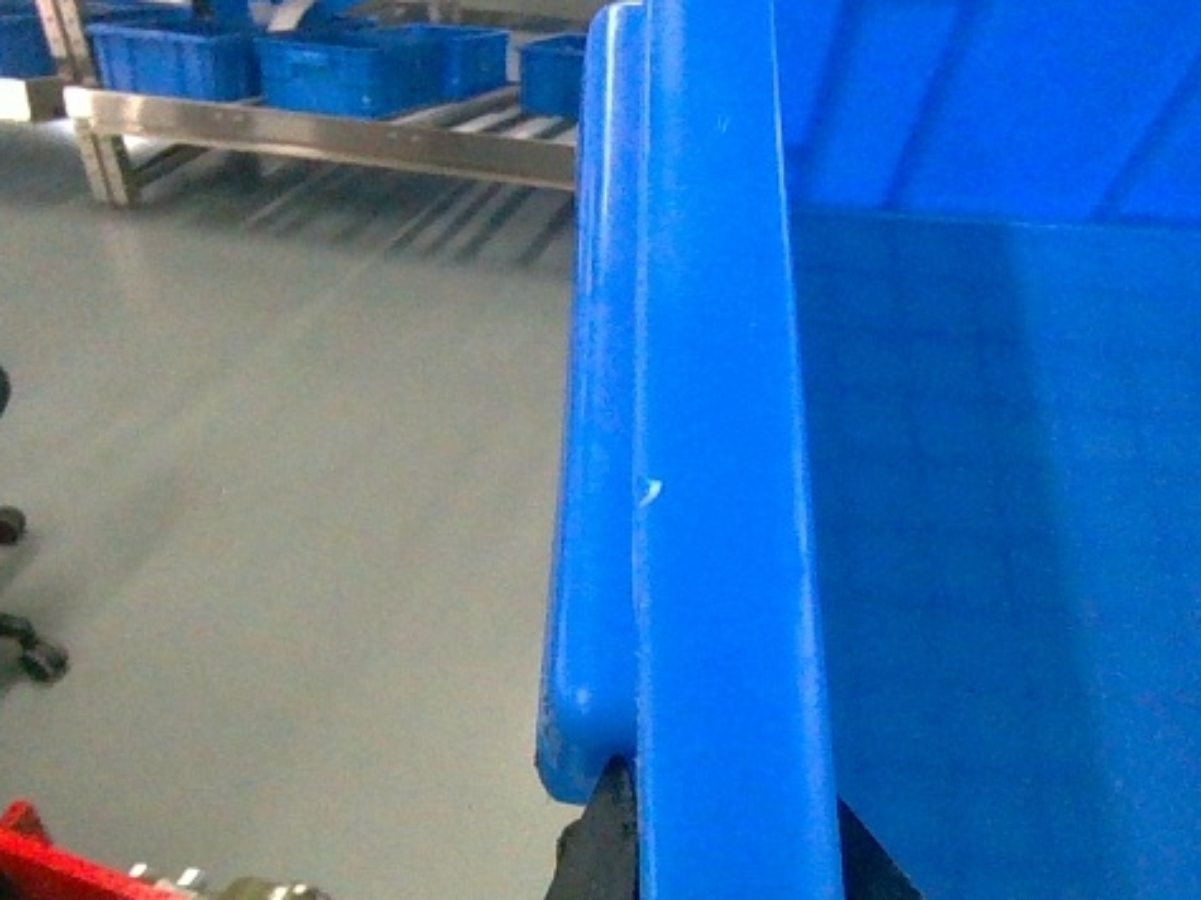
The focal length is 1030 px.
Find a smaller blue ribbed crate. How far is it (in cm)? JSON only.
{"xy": [170, 56], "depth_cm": 252.7}
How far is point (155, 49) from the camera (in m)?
2.528
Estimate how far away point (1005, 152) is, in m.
0.291
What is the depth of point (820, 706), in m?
0.081
